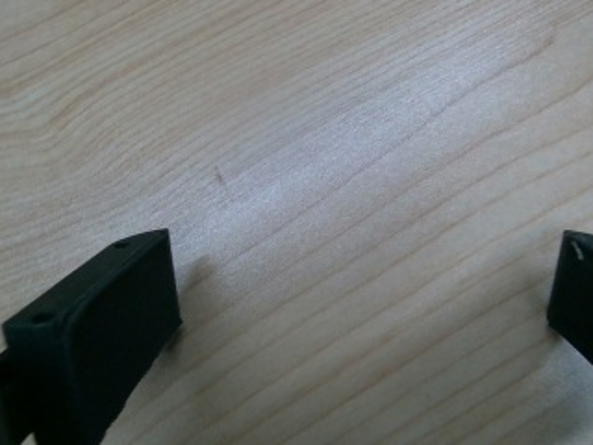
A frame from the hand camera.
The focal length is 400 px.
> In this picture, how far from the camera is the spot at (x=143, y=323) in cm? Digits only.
7.5
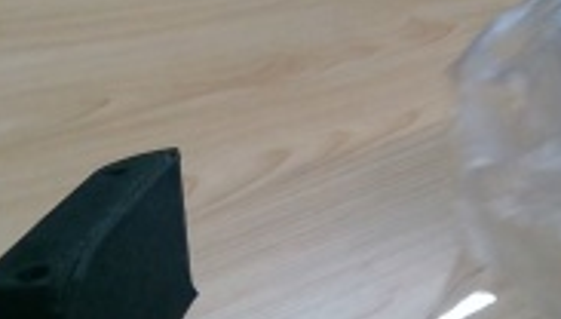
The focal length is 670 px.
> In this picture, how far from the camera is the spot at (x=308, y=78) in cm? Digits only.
38.0
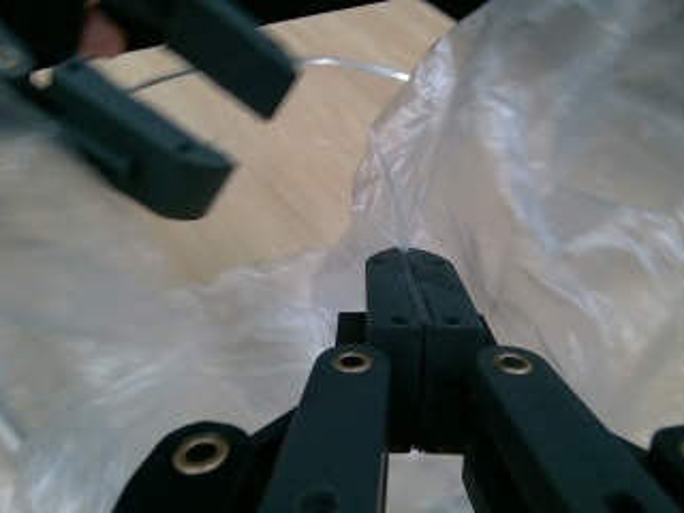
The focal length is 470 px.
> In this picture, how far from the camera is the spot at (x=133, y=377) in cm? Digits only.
25.7
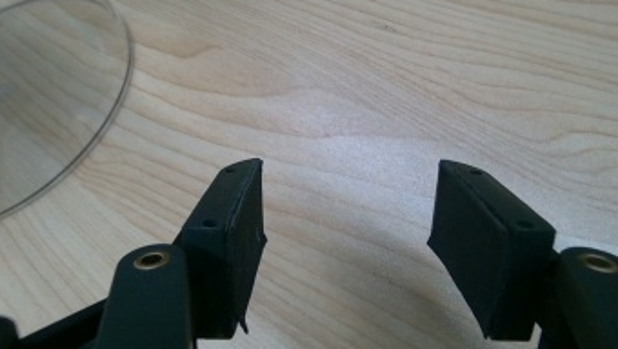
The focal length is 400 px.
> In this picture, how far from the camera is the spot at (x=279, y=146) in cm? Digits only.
15.7
